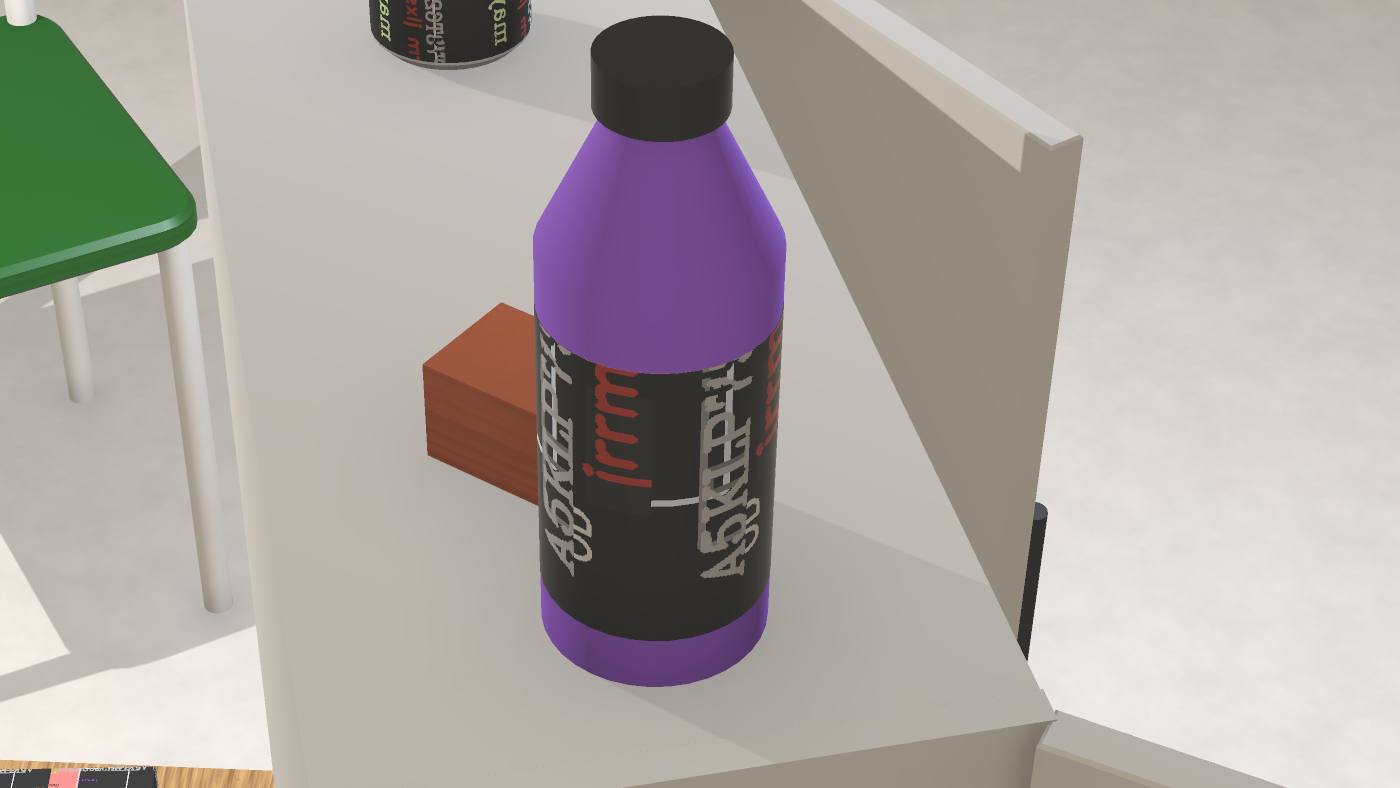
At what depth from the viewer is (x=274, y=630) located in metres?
0.737

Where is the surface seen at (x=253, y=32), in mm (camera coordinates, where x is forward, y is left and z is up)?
(849, 148, 120)

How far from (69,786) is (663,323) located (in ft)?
2.505

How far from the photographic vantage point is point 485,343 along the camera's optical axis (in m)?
0.665

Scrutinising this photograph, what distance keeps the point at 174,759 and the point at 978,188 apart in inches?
64.65

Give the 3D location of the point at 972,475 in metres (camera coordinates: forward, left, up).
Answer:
(0.903, -0.096, -0.029)

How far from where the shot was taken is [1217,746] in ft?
7.771

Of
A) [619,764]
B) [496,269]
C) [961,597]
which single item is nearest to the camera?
[619,764]

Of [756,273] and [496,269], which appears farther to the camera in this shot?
[496,269]

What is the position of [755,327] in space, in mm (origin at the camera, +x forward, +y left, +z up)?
(555, -12, 14)

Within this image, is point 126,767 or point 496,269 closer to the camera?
point 496,269

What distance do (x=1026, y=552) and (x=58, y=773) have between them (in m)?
0.540

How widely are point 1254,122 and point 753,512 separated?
2.766 meters

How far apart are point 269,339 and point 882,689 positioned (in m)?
0.213

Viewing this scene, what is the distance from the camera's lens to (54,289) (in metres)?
2.650

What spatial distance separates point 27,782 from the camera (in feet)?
4.002

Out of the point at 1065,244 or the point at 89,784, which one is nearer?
the point at 1065,244

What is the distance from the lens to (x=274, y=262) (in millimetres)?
744

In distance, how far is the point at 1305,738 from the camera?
2.379 m

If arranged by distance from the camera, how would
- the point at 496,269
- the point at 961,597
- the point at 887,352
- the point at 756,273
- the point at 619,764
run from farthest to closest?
the point at 887,352 > the point at 496,269 > the point at 961,597 > the point at 619,764 > the point at 756,273

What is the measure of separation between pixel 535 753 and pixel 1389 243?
2601mm

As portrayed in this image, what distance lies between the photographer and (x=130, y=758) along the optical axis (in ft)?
7.636

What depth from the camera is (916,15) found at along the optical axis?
3441mm
